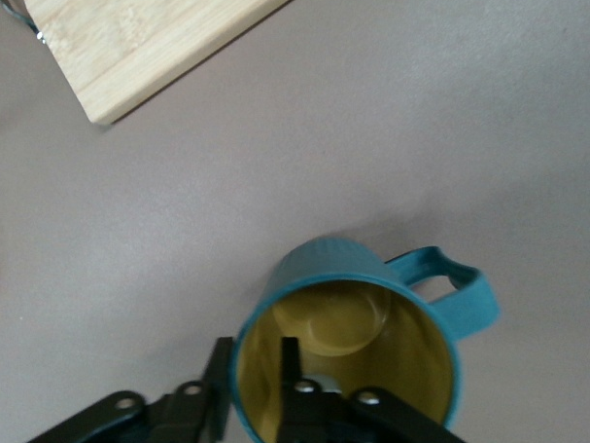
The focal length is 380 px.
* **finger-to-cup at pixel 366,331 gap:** 74 mm
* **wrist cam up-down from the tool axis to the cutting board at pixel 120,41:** 159 mm up
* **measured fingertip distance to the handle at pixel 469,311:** 90 mm
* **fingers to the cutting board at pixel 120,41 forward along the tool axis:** 78 mm
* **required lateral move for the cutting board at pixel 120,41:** Left
